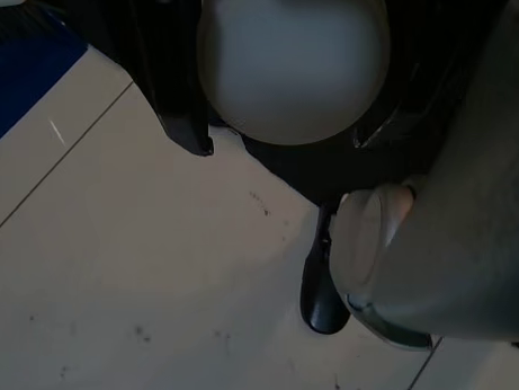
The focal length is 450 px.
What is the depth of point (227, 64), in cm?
7.8
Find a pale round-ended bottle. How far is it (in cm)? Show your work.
Position in the image: (291, 44)
Opposite edges: (198, 32), (388, 32)
Apparent size = 388 - 198 = 190 px
Actual size ≈ 3.2 cm
Depth = focal length * actual size / apparent size = 450 * 3.2 / 190 = 7.6 cm
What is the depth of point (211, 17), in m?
0.074
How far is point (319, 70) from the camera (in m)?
0.077
